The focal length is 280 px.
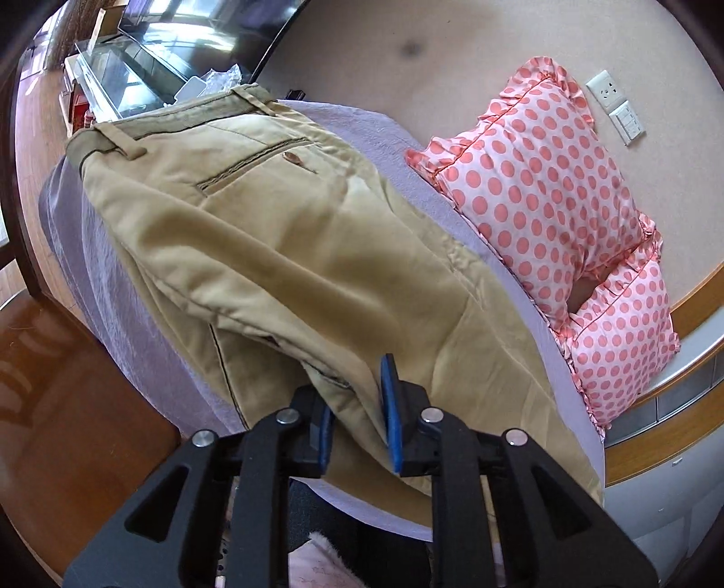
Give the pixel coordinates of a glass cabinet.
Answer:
(136, 67)

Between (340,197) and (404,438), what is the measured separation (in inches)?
6.26

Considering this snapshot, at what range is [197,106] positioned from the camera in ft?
0.492

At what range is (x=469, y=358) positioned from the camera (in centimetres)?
19.3

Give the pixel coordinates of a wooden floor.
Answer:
(44, 158)

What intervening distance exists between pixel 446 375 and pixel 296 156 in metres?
0.187

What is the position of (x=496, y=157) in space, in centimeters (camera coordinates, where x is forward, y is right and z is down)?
(39.6, 23.4, -24.0)

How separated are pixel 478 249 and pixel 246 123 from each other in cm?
35.8

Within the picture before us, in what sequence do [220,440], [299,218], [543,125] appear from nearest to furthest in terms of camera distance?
1. [220,440]
2. [299,218]
3. [543,125]

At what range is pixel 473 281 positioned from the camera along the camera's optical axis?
267mm

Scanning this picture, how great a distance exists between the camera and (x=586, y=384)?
0.485 meters

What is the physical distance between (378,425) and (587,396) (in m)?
0.739

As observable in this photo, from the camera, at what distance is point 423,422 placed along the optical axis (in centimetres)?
7.5

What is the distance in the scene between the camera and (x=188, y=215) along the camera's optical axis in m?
0.096

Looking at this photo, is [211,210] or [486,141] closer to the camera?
[211,210]

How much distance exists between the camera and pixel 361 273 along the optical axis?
0.537 feet

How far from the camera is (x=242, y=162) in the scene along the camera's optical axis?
5.63 inches

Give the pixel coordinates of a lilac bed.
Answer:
(104, 289)

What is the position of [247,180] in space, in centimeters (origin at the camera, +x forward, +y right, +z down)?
(14.0, -6.5, -6.6)

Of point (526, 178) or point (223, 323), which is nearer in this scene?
point (223, 323)
